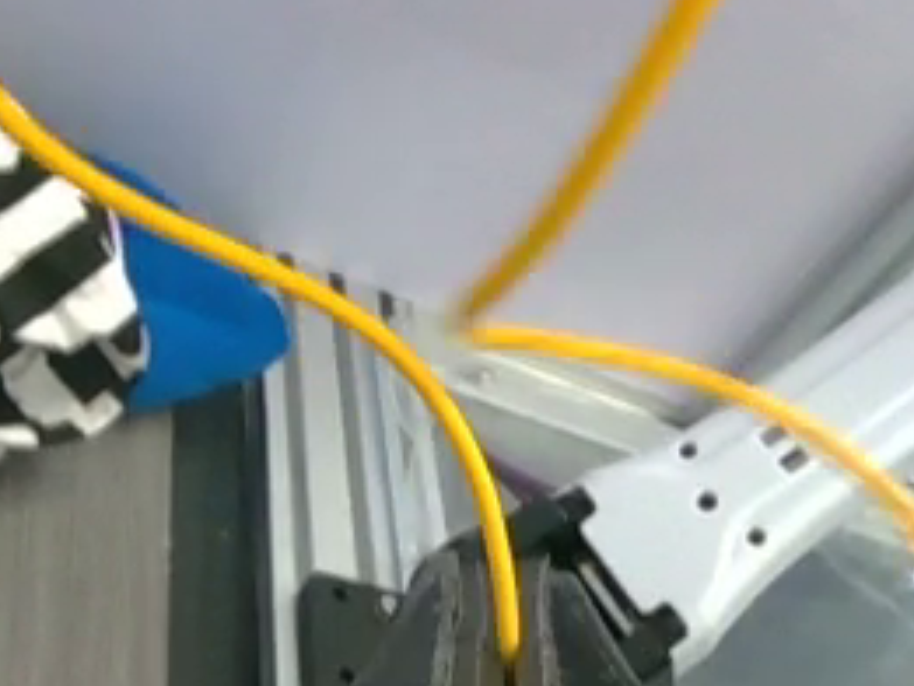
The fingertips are 30.2 cm off the table.
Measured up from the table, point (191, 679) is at 0.0 cm.
